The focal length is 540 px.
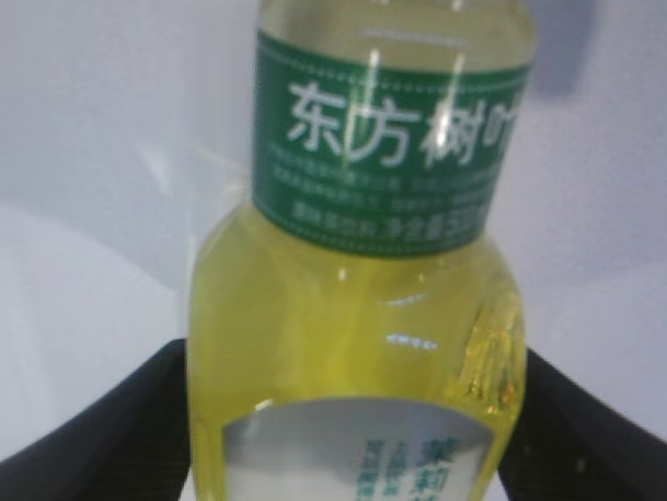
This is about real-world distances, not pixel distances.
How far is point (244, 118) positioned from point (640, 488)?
94mm

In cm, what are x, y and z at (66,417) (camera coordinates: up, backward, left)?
(-5.1, -16.9, 8.2)

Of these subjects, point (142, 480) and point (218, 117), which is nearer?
point (142, 480)

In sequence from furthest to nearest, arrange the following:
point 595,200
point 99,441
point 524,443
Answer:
1. point 595,200
2. point 524,443
3. point 99,441

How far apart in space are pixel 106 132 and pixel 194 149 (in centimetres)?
1.9

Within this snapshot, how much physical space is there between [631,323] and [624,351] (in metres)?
0.01

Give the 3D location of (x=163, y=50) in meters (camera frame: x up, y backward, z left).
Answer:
(0.040, -0.108, 0.034)

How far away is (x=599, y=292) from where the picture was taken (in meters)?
0.15

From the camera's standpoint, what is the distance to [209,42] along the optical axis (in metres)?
0.11

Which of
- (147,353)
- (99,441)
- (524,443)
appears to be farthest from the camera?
(147,353)

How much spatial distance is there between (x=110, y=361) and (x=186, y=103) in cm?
8.2

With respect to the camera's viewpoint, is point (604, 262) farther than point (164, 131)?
Yes

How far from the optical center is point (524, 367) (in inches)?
4.05

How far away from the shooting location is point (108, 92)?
0.368ft

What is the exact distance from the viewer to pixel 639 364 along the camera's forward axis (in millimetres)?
163

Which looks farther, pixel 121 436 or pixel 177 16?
pixel 177 16

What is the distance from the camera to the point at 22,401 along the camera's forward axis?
0.16 m

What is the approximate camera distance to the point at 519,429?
10.3 cm

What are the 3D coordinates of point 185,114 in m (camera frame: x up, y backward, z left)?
(0.029, -0.115, 0.032)

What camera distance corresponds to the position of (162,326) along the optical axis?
149 millimetres

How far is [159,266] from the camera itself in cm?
13.8

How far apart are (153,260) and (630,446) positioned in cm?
10.8

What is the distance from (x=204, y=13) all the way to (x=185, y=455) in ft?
0.29
